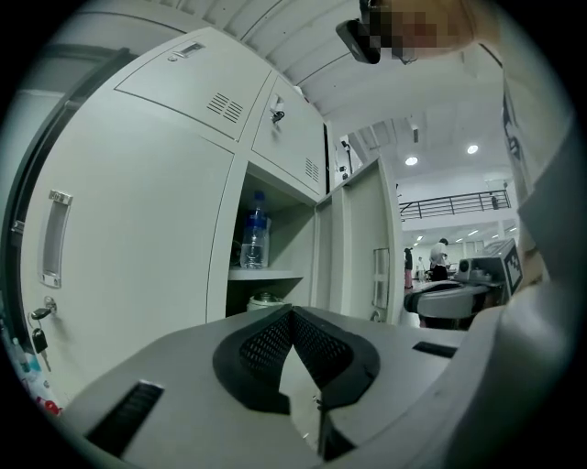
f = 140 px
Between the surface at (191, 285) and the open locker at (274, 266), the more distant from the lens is the open locker at (274, 266).
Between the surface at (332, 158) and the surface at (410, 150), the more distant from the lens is the surface at (410, 150).
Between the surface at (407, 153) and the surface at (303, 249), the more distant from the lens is the surface at (407, 153).
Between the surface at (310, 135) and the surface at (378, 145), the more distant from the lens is the surface at (378, 145).
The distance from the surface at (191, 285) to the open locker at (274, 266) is 37.3 centimetres.
